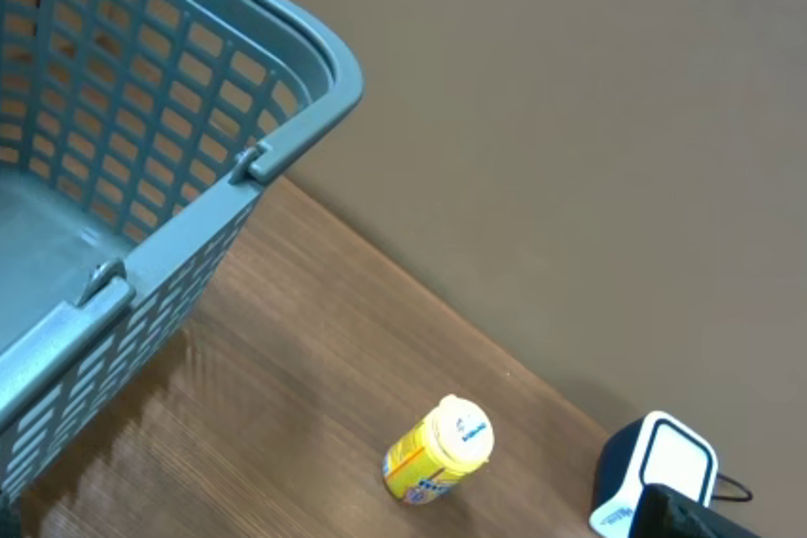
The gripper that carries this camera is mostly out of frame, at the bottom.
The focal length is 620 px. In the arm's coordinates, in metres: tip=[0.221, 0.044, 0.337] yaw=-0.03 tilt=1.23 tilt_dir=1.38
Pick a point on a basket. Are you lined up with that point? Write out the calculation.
Basket: pixel (285, 131)
Where the gripper would land if lowered straight down: below the image
Offset right in the image ~ 0.011 m
Offset up in the image ~ 0.219 m
Image right, in the arm's axes = (cos(yaw), sin(yaw)) = (cos(-0.03), sin(-0.03)) = (1.000, -0.030)
Image up, in the arm's axes = (-sin(yaw), cos(yaw)) = (0.030, 1.000)
Move = offset right * image right + offset up * image up = 0.011 * (1.000, -0.030) + 0.219 * (0.030, 1.000) = (0.018, 0.219) m
Target = tip + move = (0.221, 0.044) + (0.018, 0.219) = (0.239, 0.263) m
Length of the move = sqrt(0.018**2 + 0.219**2) = 0.220 m
Lined up (within 0.02 m)? 0.220 >= 0.02, so no
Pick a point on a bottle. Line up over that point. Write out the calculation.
Bottle: pixel (438, 455)
Where the gripper would land if lowered straight down: below the image
Offset right in the image ~ 0.220 m
Offset up in the image ~ 0.194 m
Image right, in the arm's axes = (cos(yaw), sin(yaw)) = (cos(-0.03), sin(-0.03)) = (1.000, -0.030)
Image up, in the arm's axes = (-sin(yaw), cos(yaw)) = (0.030, 1.000)
Move = offset right * image right + offset up * image up = 0.220 * (1.000, -0.030) + 0.194 * (0.030, 1.000) = (0.226, 0.187) m
Target = tip + move = (0.221, 0.044) + (0.226, 0.187) = (0.447, 0.231) m
Length of the move = sqrt(0.226**2 + 0.187**2) = 0.293 m
Lined up to begin with (within 0.02 m)? 0.293 >= 0.02, so no
